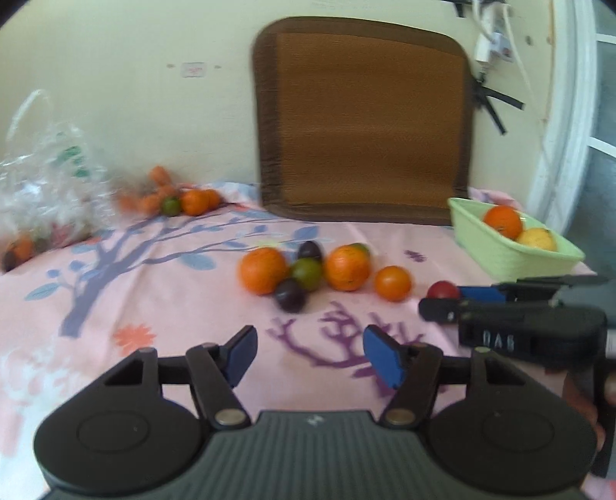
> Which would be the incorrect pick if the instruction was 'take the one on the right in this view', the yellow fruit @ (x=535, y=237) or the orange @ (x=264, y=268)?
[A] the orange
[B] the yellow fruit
[A] the orange
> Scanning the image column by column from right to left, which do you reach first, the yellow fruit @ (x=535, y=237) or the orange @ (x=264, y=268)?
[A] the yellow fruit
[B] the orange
[A] the yellow fruit
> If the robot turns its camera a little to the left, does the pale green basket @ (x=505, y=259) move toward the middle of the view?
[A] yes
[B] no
[B] no
